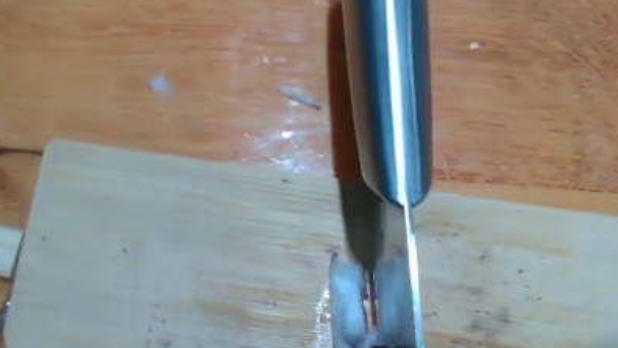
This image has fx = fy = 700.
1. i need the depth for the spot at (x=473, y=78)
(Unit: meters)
Seen from the camera, the spot at (x=473, y=78) lies at a depth of 0.304 meters.
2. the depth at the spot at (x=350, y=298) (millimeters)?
The spot at (x=350, y=298) lies at roughly 264 millimeters from the camera.
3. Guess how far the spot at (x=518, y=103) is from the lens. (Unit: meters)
The spot at (x=518, y=103) sits 0.301 meters from the camera.
